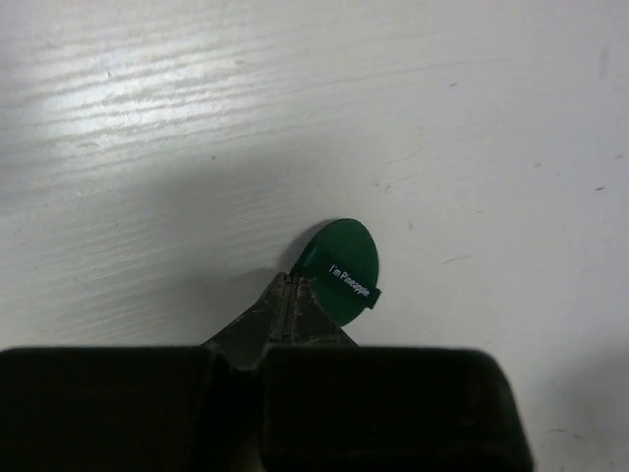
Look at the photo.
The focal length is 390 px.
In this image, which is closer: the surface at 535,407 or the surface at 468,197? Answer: the surface at 468,197
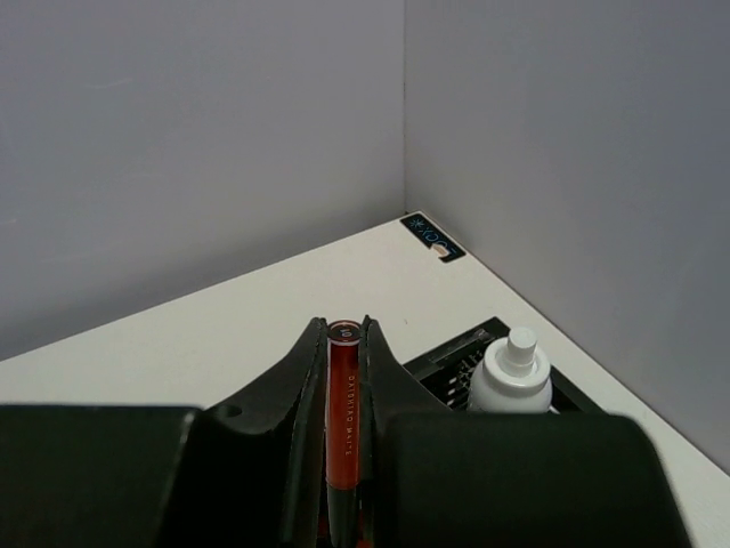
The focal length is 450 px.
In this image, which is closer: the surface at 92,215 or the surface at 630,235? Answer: the surface at 630,235
